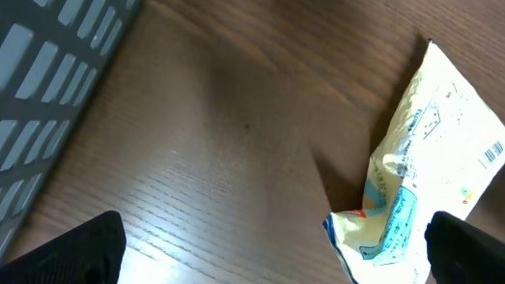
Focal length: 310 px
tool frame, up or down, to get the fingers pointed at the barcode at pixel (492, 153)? down
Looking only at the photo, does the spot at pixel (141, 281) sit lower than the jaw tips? yes
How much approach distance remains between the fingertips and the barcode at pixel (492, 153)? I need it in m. 0.155
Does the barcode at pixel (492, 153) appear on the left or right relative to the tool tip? right
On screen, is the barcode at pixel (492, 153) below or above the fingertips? above
